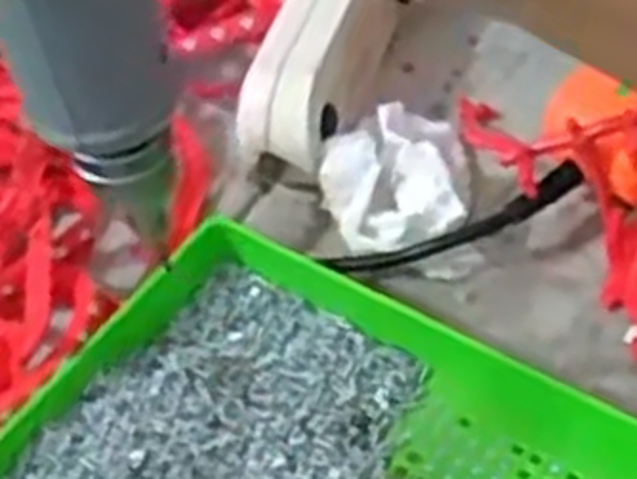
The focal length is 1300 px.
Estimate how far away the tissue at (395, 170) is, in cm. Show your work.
Endpoints: (317, 178), (472, 178)
Physical size ~ 5.9 cm
Size in the image = 472 - 317 = 155 px
Depth = focal length * physical size / size in the image = 1300 * 5.9 / 155 = 49.5 cm
